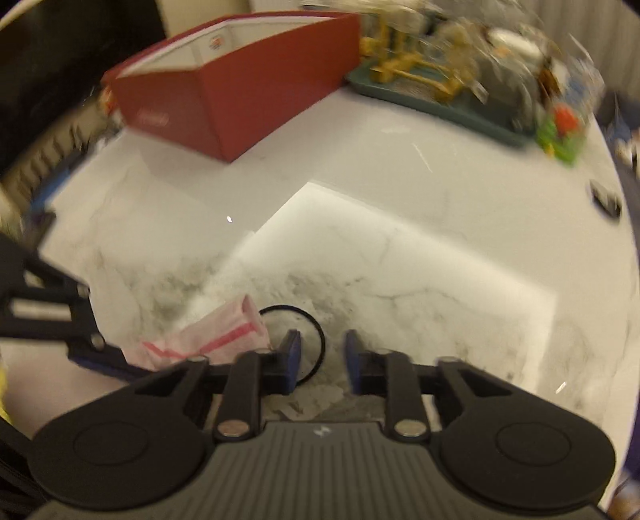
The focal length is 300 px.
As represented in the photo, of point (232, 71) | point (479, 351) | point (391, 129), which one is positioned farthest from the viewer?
point (391, 129)

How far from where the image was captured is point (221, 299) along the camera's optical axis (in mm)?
186

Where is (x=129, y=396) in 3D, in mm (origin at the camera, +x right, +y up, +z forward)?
(-50, -30, 60)

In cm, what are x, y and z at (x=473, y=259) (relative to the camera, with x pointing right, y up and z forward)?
(10.6, 1.3, 19.4)

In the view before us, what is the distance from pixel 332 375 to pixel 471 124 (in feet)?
0.980

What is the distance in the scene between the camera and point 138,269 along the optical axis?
0.665 ft

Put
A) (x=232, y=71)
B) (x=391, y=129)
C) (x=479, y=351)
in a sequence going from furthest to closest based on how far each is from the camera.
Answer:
(x=391, y=129)
(x=232, y=71)
(x=479, y=351)

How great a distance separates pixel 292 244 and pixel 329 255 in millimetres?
27

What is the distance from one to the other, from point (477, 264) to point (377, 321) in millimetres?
85

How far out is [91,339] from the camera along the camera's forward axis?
0.110 m

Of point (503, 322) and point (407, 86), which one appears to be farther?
point (407, 86)

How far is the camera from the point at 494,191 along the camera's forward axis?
22.9 centimetres

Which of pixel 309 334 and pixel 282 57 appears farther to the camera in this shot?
pixel 282 57

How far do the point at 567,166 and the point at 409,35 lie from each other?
277 mm

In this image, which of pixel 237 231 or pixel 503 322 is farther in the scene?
pixel 237 231

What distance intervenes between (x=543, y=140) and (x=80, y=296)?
0.454 meters

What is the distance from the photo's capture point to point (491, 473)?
0.040 metres

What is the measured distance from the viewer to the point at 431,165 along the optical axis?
0.809 ft

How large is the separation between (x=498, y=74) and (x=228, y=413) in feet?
1.287

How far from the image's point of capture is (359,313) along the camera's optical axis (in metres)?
0.177

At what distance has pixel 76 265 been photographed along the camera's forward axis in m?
0.211

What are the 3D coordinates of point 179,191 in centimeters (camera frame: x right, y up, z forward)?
(-13.5, 8.0, 24.7)

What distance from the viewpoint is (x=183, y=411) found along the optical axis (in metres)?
0.060
